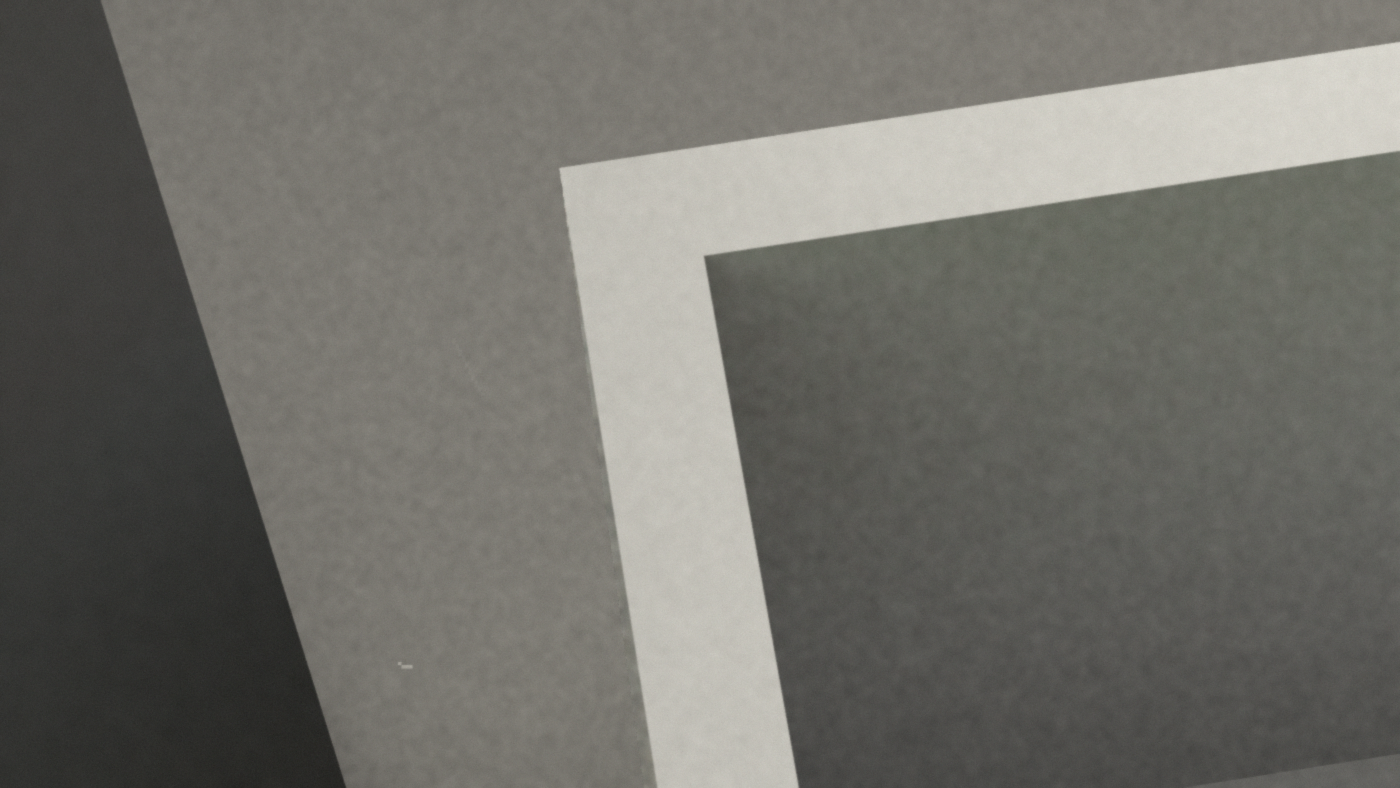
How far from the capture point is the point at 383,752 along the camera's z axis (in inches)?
21.83

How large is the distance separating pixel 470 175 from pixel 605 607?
0.267ft

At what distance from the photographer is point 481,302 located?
0.592 m

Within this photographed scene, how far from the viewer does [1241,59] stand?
609 mm

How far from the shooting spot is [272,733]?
0.498 metres

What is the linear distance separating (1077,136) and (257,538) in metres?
0.119

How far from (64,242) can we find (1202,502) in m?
0.153

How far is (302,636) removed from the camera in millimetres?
564

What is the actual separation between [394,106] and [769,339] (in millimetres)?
211

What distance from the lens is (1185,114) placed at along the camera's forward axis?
40.1 cm

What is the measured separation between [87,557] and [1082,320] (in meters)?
0.118

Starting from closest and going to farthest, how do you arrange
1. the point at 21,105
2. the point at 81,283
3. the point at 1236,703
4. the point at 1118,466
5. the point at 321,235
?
the point at 21,105 → the point at 81,283 → the point at 1118,466 → the point at 1236,703 → the point at 321,235

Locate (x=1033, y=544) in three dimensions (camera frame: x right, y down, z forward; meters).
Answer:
(0.042, 0.019, 0.466)

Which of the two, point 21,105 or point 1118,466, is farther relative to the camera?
point 1118,466

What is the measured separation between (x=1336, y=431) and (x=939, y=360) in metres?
0.059

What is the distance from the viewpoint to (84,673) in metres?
0.451

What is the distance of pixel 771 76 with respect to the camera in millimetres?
611

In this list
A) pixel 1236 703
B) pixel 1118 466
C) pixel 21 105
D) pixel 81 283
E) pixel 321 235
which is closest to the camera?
pixel 21 105

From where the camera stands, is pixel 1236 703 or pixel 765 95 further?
pixel 765 95

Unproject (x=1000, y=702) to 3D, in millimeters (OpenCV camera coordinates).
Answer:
(41, 42, 507)

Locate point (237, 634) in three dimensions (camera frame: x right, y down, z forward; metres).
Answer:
(-0.058, 0.030, 0.471)

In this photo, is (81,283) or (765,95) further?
(765,95)

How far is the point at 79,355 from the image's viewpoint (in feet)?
1.314
